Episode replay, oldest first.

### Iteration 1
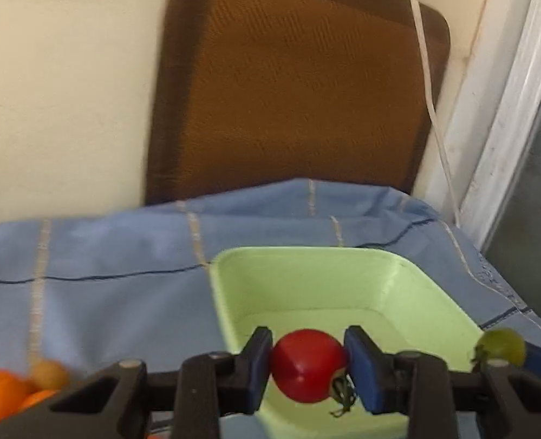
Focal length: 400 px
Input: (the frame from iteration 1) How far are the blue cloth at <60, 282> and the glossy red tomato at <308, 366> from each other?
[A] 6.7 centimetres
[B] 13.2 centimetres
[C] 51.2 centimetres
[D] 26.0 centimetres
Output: [D]
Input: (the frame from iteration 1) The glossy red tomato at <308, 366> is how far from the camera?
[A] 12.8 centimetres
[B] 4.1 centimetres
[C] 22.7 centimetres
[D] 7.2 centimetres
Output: [A]

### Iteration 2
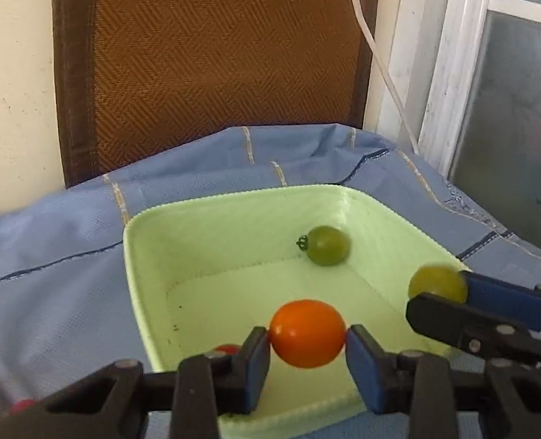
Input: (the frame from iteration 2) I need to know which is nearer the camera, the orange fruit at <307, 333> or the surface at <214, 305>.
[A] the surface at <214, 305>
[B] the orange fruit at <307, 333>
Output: [B]

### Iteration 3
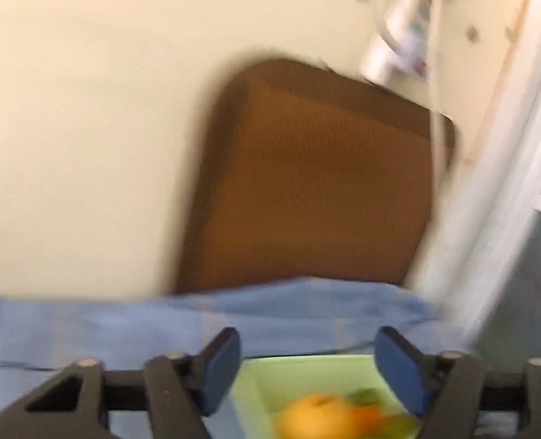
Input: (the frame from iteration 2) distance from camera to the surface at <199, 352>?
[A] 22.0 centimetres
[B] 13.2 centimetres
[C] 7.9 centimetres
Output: [A]
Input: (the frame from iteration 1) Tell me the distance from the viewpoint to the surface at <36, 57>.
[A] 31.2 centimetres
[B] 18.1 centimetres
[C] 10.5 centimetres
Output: [A]
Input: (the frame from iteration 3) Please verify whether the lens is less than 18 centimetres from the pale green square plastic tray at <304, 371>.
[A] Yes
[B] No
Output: [B]
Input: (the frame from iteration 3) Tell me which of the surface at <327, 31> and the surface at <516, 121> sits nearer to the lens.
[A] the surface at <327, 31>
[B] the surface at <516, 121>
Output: [A]
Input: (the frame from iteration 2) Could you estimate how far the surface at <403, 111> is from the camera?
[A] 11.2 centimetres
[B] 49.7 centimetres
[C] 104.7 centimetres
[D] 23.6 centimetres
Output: [B]
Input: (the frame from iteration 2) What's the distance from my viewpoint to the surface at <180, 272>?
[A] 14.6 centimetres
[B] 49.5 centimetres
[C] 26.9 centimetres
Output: [C]
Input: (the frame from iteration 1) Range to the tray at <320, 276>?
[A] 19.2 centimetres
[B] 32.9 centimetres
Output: [B]
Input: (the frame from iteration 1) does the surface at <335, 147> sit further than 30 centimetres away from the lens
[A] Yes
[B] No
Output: [A]
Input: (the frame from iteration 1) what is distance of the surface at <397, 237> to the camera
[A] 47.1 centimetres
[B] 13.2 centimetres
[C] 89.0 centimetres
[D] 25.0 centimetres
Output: [A]
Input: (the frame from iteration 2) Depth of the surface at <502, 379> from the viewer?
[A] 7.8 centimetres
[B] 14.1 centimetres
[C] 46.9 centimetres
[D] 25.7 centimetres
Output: [A]
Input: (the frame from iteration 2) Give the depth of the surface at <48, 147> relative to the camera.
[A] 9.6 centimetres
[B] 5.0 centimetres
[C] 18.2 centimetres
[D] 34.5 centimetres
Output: [D]
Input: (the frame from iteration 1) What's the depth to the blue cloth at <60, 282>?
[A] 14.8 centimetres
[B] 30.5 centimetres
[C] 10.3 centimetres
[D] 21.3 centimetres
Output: [B]
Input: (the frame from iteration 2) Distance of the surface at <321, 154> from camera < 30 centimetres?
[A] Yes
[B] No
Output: [B]
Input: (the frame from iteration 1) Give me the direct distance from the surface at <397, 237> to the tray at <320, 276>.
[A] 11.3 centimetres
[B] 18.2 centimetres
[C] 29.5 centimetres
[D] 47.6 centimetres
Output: [B]
